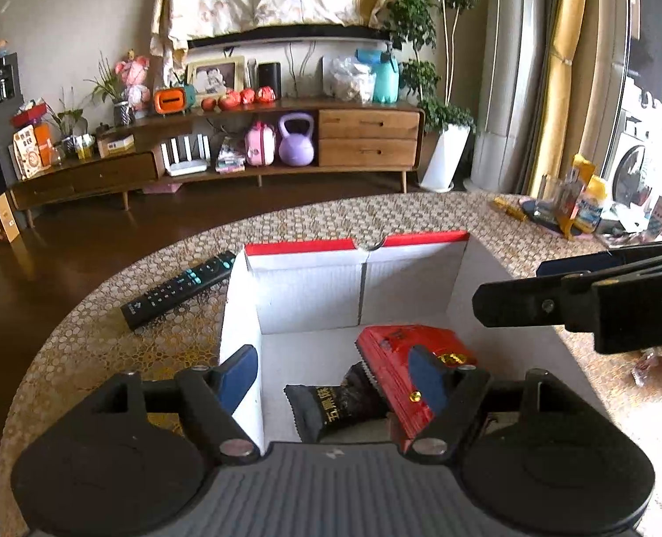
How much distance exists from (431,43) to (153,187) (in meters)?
1.647

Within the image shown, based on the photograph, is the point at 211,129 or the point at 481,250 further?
the point at 211,129

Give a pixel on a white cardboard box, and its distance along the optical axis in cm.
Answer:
(355, 286), 29.6 cm

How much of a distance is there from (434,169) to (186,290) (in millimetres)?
1537

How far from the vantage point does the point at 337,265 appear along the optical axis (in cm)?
27.9

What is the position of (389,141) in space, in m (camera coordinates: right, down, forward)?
(0.279, -0.610, 1.485)

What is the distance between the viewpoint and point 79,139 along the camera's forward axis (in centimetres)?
132.4

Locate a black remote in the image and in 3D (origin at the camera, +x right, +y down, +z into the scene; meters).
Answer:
(178, 289), at (-0.175, 0.023, 0.350)

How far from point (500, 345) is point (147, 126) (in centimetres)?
169.2

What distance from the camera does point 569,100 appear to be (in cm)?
116.9

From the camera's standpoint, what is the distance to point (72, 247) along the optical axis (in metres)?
1.277

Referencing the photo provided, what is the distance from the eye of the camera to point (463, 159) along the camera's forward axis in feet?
5.537

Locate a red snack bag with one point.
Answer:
[403, 351]

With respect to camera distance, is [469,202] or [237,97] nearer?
[469,202]

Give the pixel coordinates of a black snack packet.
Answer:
(332,408)

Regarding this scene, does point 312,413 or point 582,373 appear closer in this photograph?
point 582,373

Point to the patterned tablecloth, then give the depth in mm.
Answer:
(116,339), 300 mm

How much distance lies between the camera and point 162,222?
142.3 cm

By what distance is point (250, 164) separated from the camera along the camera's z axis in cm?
153.4

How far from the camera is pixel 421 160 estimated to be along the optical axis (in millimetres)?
1611

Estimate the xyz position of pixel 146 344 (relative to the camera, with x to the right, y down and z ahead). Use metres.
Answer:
(-0.193, 0.078, 0.300)

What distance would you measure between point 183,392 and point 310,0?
5.558ft
